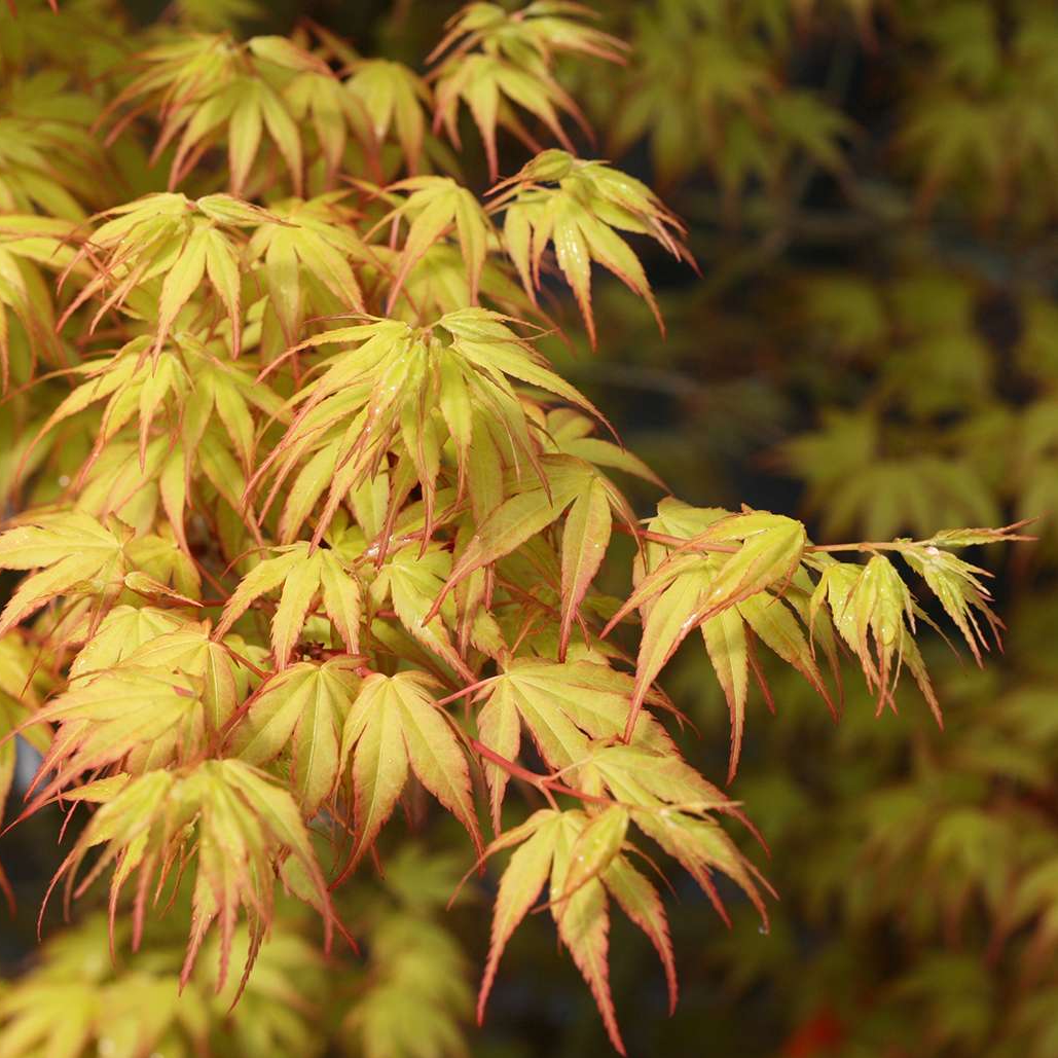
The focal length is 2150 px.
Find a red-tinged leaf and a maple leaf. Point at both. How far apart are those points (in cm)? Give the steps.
Red-tinged leaf: at (585, 925), depth ≈ 44.8 cm
Maple leaf: at (221, 847), depth ≈ 42.5 cm
Difference in the image plane ≈ 7.6 cm
Depth difference = 44.8 - 42.5 = 2.3 cm
Distance = √(difference in the image plane² + depth difference²) = √(7.6² + 2.3²) = 7.9 cm
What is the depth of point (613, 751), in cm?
46.8
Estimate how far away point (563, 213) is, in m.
0.544
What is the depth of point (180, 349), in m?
0.523
